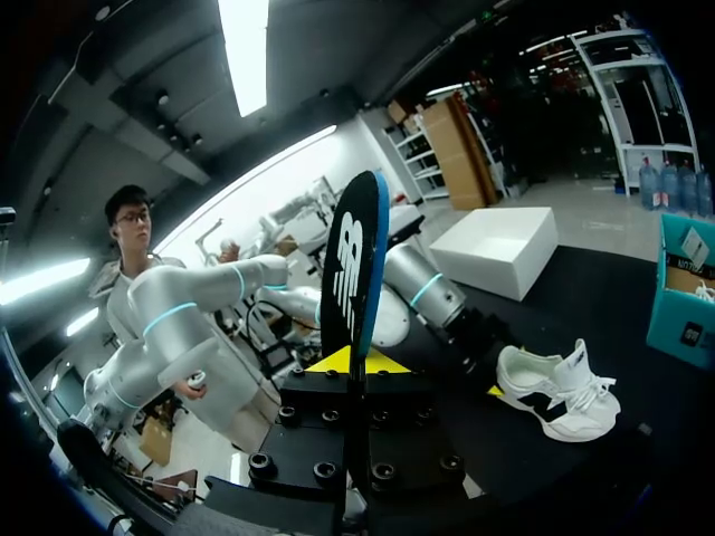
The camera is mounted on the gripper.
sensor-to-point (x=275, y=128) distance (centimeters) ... 415
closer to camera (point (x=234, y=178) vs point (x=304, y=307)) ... point (x=304, y=307)
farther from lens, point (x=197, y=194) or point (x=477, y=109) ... point (x=197, y=194)
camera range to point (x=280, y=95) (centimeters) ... 333
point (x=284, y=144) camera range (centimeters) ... 430
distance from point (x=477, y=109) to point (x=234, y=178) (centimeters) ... 458
